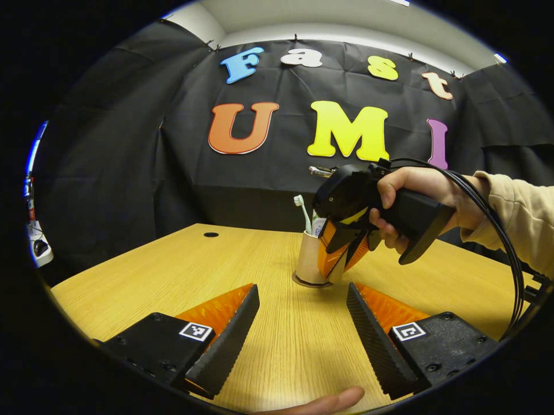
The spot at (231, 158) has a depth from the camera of 69.2 centimetres.
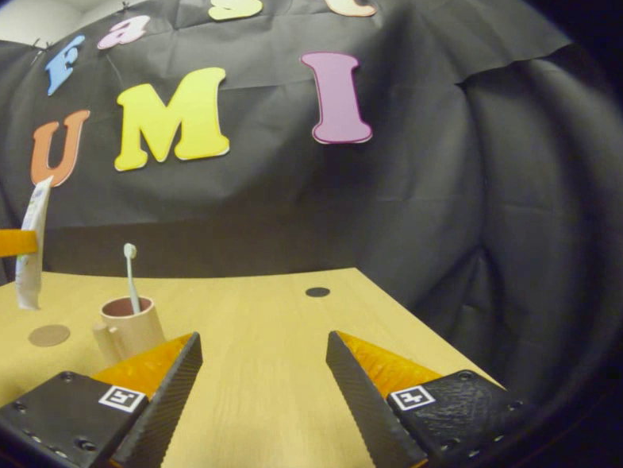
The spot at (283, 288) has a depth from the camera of 58.2 centimetres.
